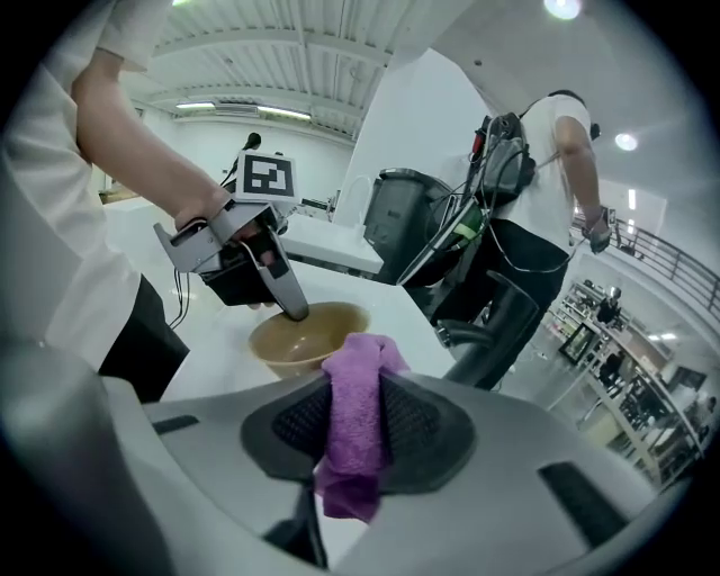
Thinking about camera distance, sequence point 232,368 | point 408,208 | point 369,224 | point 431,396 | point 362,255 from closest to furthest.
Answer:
point 431,396, point 232,368, point 362,255, point 408,208, point 369,224

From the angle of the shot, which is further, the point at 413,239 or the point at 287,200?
the point at 413,239

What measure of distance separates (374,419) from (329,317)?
12.3 cm

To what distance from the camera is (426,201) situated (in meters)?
0.984

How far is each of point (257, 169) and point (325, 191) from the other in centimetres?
398.8

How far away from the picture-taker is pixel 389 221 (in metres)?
1.118

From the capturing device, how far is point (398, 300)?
0.430 metres

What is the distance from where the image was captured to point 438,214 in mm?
1048

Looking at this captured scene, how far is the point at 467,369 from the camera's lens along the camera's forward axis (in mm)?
175

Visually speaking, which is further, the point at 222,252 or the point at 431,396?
the point at 222,252

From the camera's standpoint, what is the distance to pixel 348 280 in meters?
0.459

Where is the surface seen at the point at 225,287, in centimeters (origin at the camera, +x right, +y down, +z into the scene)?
(-15.2, 0.4, 16.3)

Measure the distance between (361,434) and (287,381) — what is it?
0.053 m

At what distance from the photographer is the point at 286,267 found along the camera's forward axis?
0.533 ft

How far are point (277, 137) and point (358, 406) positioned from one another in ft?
15.485

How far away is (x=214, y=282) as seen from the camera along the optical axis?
157 mm

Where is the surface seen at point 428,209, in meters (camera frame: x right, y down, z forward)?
(0.447, -0.483, 1.012)
